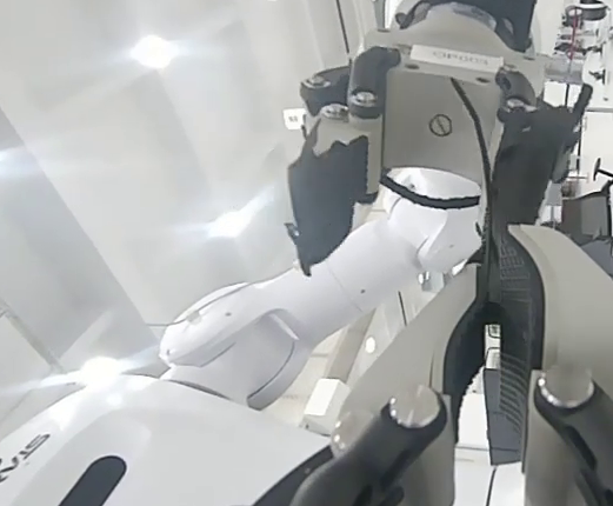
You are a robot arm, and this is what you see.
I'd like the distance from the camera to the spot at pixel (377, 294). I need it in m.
0.606 meters

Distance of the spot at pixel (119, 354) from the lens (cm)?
563.5 centimeters

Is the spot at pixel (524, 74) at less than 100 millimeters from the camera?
no

